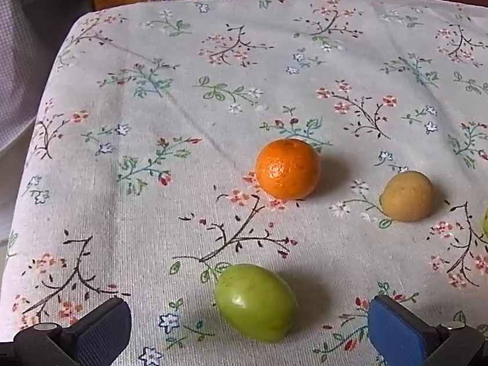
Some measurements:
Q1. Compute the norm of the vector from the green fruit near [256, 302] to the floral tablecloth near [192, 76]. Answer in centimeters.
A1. That's roughly 18.3 cm.

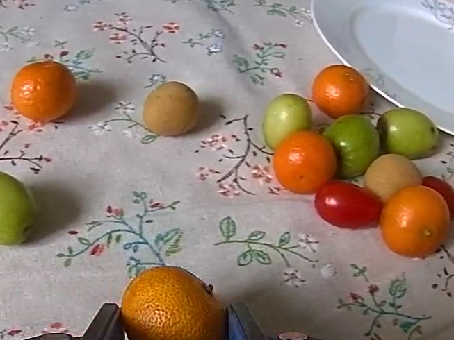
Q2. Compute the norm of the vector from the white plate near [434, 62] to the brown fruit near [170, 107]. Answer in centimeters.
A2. That's roughly 22.2 cm.

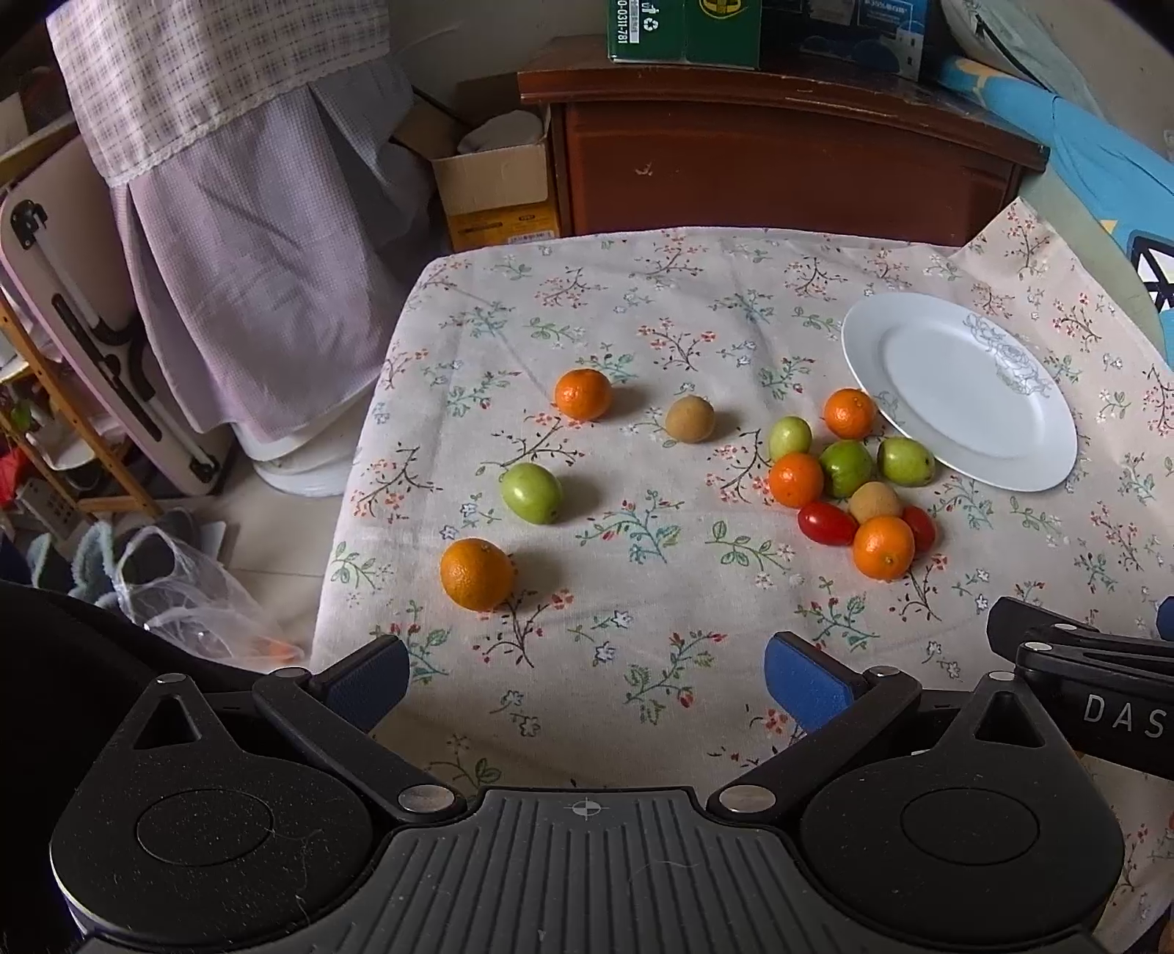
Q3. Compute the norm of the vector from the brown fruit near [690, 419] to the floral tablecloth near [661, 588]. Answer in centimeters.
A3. That's roughly 9.9 cm.

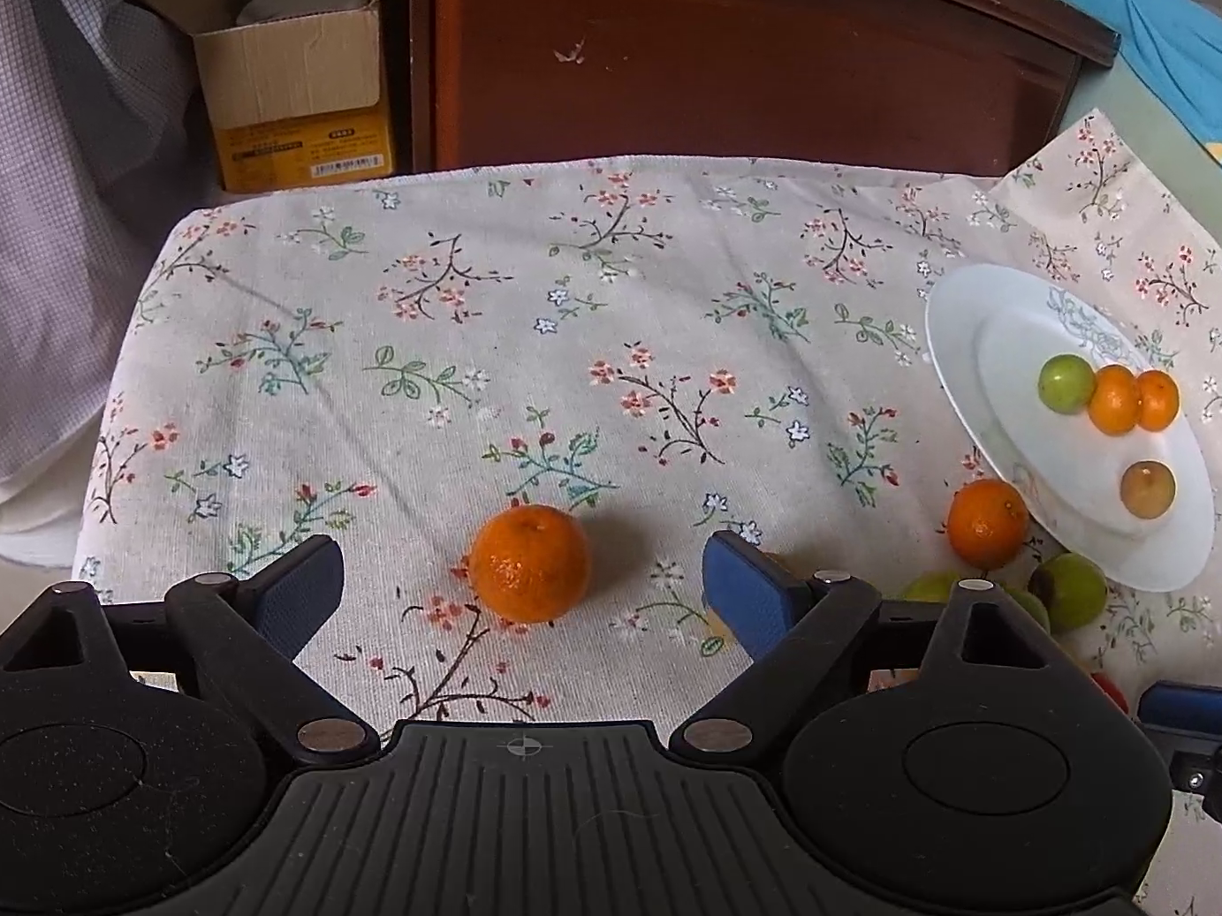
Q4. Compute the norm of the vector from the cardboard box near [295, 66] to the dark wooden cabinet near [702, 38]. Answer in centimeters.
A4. That's roughly 25.6 cm.

